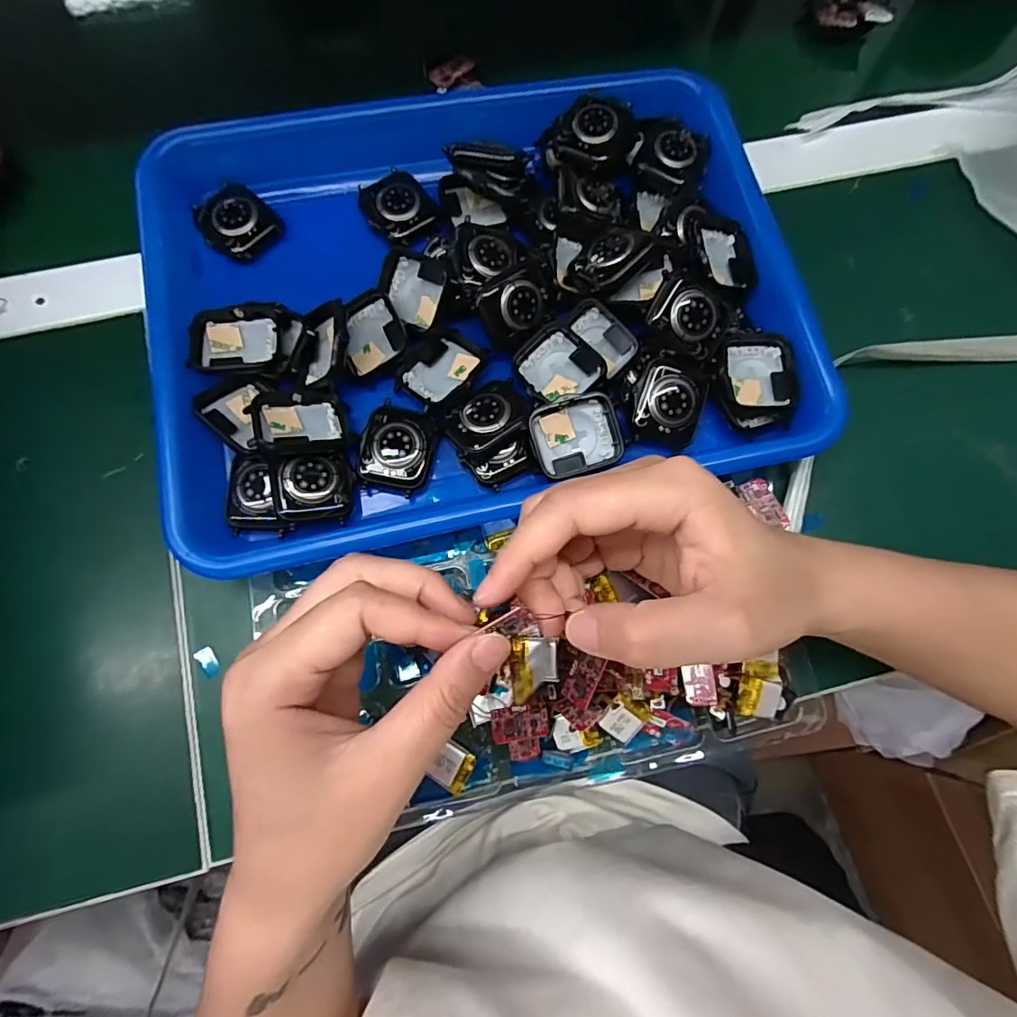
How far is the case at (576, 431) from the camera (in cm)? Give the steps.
Opposite edges: (531, 447), (619, 423)
Physical size ~ 4.4 cm
Size in the image = sqrt((619 - 531)**2 + (447 - 423)**2) = 91 px
Focal length ~ 520 px
Distance = focal length * physical size / size in the image = 520 * 4.4 / 91 = 25.1 cm
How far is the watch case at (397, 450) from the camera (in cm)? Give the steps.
Opposite edges: (407, 409), (387, 489)
Physical size ~ 4.1 cm
Size in the image = sqrt((407 - 387)**2 + (489 - 409)**2) = 82 px
Distance = focal length * physical size / size in the image = 520 * 4.1 / 82 = 26.0 cm
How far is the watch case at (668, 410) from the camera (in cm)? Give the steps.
Opposite edges: (678, 362), (653, 443)
Physical size ~ 4.3 cm
Size in the image = sqrt((678 - 653)**2 + (443 - 362)**2) = 85 px
Distance = focal length * physical size / size in the image = 520 * 4.3 / 85 = 26.3 cm
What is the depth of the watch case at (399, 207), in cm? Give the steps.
Opposite edges: (383, 177), (416, 238)
Physical size ~ 3.9 cm
Size in the image = sqrt((416 - 383)**2 + (238 - 177)**2) = 69 px
Distance = focal length * physical size / size in the image = 520 * 3.9 / 69 = 29.4 cm
